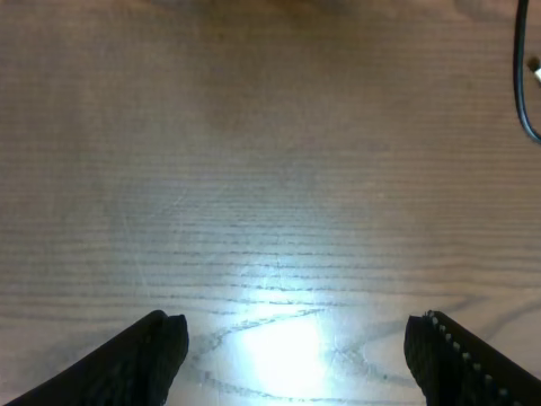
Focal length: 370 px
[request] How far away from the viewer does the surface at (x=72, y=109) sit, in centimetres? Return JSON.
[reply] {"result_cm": 20.4}
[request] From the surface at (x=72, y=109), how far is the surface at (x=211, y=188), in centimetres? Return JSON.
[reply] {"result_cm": 8.4}
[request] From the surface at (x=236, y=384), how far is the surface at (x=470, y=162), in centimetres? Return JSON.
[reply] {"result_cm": 21.4}
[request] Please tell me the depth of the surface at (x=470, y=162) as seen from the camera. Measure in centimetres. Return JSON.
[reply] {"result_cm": 22.5}
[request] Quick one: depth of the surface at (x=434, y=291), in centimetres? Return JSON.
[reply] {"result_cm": 24.5}
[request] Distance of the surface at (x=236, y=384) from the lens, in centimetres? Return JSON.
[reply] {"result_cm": 25.2}
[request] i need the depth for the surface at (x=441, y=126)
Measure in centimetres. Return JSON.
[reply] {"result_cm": 21.8}
